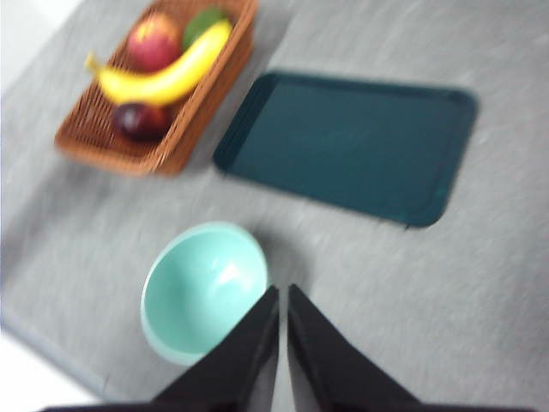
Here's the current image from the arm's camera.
Which way is the dark green tray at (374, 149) from the fingertips, left or right, and how far?
97 millimetres to the right
By how much, and which way, is the teal bowl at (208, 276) off to the side of the gripper?
73 millimetres to the left
Along the viewing direction, how far away is the dark green tray?
405 millimetres
How far ahead along the tool axis is the teal bowl from the TCP?
231 millimetres
